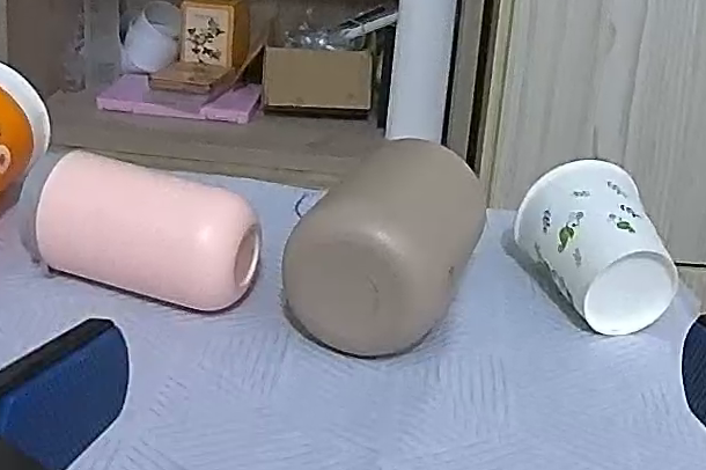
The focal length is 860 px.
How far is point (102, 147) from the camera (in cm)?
80.9
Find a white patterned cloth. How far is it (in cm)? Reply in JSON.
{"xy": [519, 439], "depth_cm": 32.6}
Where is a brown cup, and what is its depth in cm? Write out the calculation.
Position in the image: (377, 256)
Edges: (328, 192), (446, 310)
Apparent size = √((446 − 328)² + (310 − 192)²) = 167 px
Actual size ≈ 7.2 cm
Distance from the camera = focal length × actual size / apparent size = 860 × 7.2 / 167 = 37.1 cm
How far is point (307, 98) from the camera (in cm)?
90.5
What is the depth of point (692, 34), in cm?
70.6
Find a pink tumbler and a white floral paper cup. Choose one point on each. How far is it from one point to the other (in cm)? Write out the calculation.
Pink tumbler: at (101, 219), depth ≈ 38.1 cm
White floral paper cup: at (583, 225), depth ≈ 41.7 cm
Offset across the image ≈ 22.9 cm
Depth offset = 41.7 − 38.1 = 3.6 cm
Straight-line distance = √(offset across the image² + depth offset²) = √(22.9² + 3.6²) = 23.2 cm
